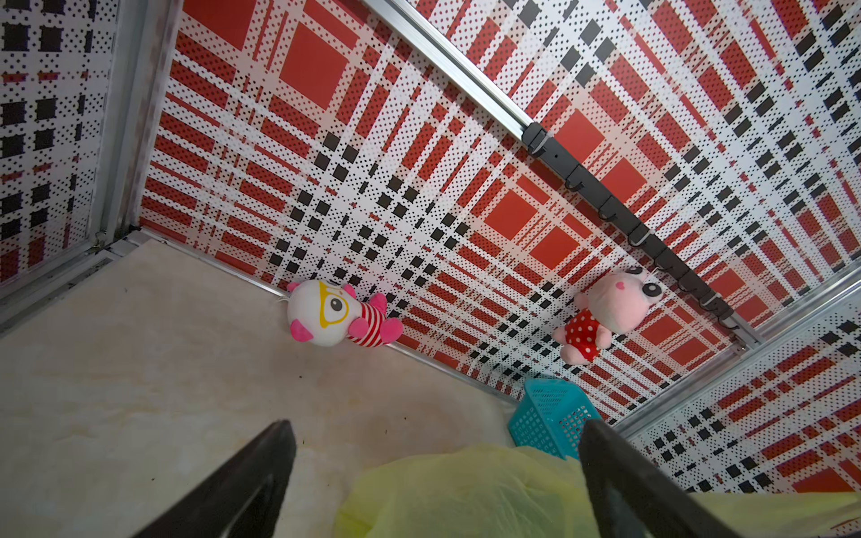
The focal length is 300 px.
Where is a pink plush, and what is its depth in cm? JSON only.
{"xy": [620, 299], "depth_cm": 52.5}
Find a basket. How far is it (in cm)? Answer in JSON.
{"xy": [554, 411], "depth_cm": 77.9}
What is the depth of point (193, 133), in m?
0.431
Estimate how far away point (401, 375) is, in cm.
58.6
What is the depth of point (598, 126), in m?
0.459
